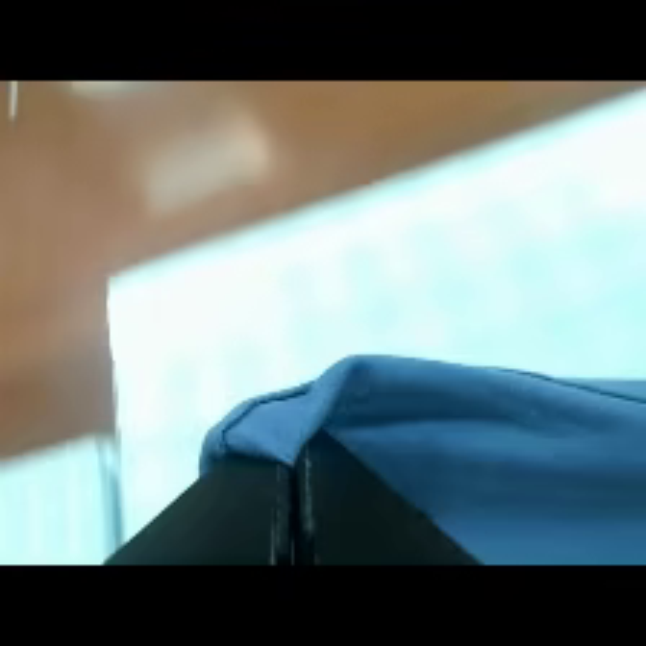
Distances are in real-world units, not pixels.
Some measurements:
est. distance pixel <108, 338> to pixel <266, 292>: 20 cm.
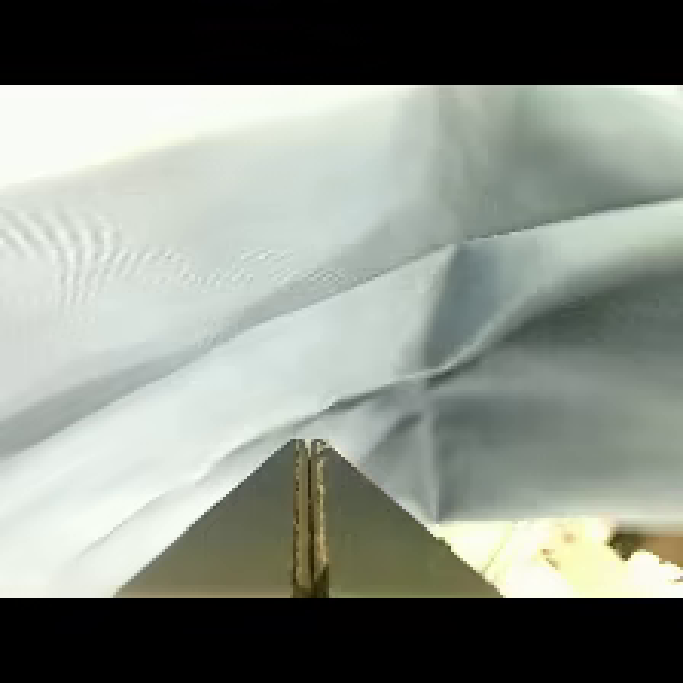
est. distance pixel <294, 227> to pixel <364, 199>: 3 cm.
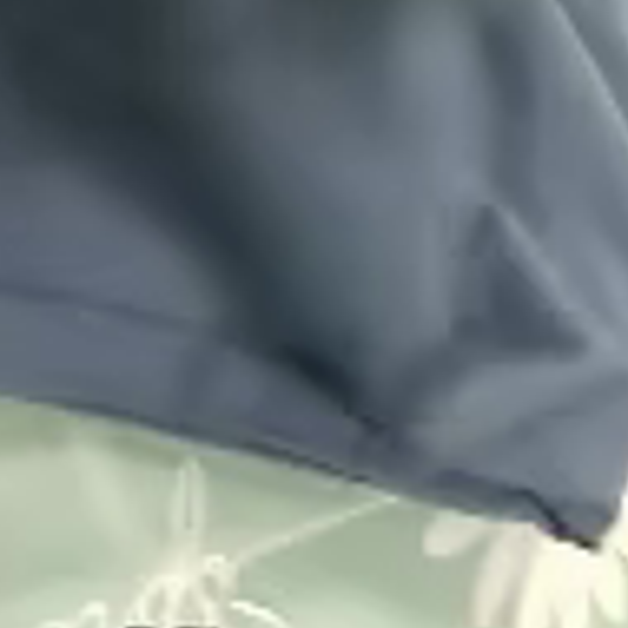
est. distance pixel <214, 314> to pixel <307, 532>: 6 cm.
